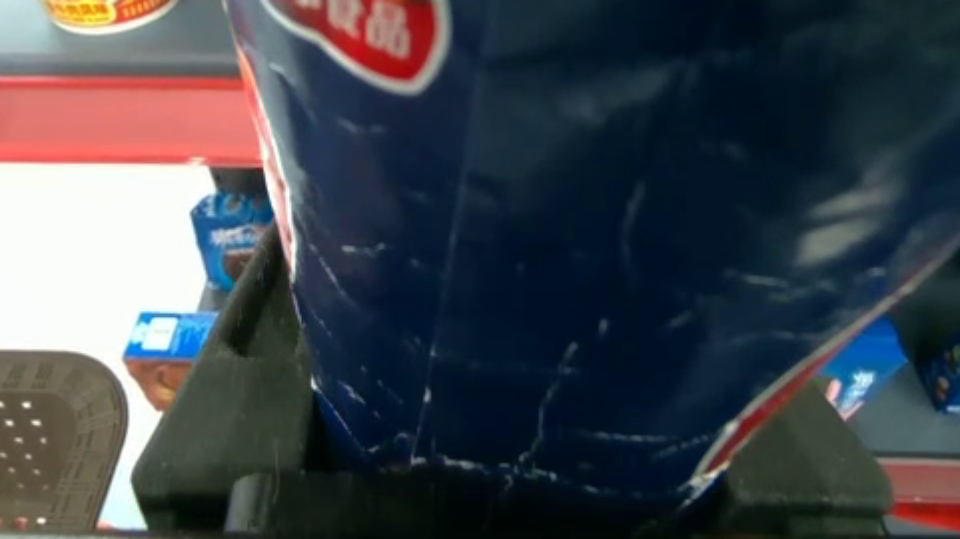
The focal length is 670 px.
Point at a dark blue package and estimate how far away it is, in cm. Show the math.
Location: (230, 216)
Edge pixels: (204, 263), (243, 196)
Apparent span = sqrt((243 - 204)**2 + (263 - 196)**2) = 78 px
True span ~ 7.7 cm
Depth = focal length * true span / apparent span = 670 * 7.7 / 78 = 66.1 cm
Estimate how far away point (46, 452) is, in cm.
26.1
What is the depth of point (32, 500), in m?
0.278
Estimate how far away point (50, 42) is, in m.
0.292
